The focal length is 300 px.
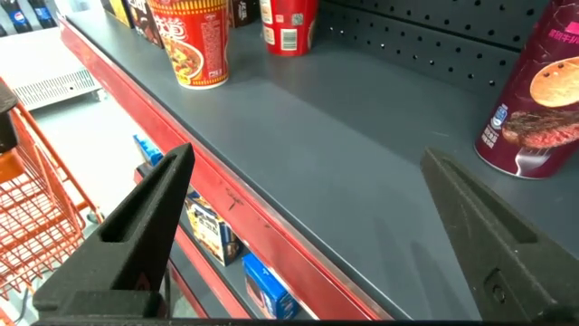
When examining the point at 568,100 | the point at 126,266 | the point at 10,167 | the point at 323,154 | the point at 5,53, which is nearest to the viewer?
the point at 126,266

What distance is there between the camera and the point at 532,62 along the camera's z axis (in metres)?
0.212

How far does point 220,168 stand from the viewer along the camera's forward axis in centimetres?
27.3

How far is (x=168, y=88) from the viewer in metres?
0.380

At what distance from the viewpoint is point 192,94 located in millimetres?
368

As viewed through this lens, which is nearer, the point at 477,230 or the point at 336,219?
the point at 477,230

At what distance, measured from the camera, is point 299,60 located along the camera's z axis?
434 millimetres

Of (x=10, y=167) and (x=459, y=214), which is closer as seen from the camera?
(x=459, y=214)

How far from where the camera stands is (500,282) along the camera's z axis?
7.6 centimetres

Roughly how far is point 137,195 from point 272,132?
0.777 feet

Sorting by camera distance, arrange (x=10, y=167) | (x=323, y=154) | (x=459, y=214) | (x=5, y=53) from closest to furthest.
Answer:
(x=459, y=214) → (x=323, y=154) → (x=10, y=167) → (x=5, y=53)

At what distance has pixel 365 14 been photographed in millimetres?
428

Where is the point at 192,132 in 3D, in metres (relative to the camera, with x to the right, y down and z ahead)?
(-0.107, -0.031, 0.323)

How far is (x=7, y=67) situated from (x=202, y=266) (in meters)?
1.805

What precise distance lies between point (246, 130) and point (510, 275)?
0.277 metres

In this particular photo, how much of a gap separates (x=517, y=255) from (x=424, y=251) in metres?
0.158

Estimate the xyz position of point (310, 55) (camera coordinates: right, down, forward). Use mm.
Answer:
(34, -160, 446)

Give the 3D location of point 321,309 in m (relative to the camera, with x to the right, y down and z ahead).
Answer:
(0.025, 0.112, 0.218)

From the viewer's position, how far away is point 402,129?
319 millimetres

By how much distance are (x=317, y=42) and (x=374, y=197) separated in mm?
320

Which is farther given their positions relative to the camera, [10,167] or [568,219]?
[10,167]

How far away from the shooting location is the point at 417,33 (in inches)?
15.21

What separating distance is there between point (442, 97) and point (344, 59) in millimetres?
152
